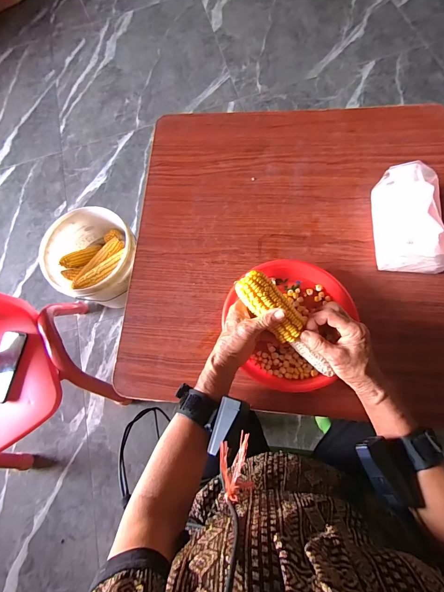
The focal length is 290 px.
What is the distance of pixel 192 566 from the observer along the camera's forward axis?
0.828 feet

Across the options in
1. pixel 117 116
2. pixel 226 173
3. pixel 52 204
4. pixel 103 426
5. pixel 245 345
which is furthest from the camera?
pixel 117 116

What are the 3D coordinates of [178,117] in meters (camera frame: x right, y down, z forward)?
(-0.096, -0.390, 0.618)

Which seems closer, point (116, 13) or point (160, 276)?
point (160, 276)

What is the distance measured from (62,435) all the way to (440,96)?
1873 millimetres

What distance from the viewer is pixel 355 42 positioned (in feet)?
4.361

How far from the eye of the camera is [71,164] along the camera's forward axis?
1.156 m

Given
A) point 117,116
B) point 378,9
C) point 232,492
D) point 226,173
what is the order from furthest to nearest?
point 378,9 → point 117,116 → point 226,173 → point 232,492

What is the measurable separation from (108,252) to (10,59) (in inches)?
53.97

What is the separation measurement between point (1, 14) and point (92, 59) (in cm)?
87.2

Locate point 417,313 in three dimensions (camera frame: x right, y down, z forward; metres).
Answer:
(0.306, 0.026, 0.485)

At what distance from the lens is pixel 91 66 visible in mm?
1333

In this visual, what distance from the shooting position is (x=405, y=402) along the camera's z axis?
44.7 cm

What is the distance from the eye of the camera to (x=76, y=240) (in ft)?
2.881

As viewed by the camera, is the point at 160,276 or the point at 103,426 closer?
the point at 160,276

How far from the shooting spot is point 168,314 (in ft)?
1.655

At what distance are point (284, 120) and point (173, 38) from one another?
125.8 centimetres

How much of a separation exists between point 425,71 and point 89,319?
5.585 ft

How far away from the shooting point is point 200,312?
1.657ft

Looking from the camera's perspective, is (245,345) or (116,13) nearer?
(245,345)

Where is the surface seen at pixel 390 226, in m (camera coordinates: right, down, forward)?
(0.274, -0.115, 0.495)

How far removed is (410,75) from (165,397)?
5.409ft

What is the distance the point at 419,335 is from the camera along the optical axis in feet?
1.571
